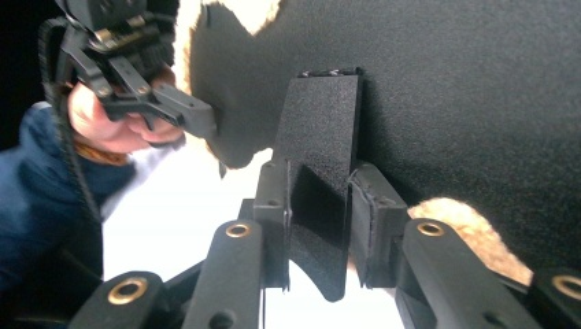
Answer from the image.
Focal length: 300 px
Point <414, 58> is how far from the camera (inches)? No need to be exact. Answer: 5 inches
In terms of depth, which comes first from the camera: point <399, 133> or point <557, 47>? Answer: point <557, 47>
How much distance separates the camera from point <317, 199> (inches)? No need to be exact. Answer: 4 inches
